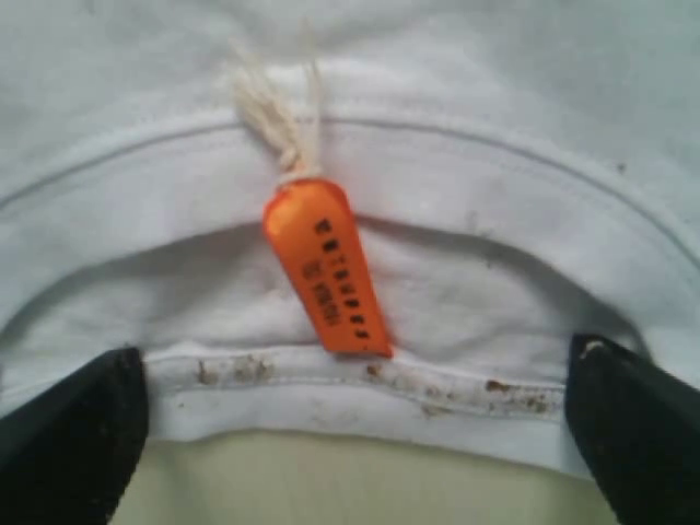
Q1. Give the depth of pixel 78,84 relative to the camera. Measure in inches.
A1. 3.8

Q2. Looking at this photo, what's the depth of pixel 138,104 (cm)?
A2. 9.8

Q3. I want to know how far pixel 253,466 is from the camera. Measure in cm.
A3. 14.4

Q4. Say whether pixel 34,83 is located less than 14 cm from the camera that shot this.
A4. yes

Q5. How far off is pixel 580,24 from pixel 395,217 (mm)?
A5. 44

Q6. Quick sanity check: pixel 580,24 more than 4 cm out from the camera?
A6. yes

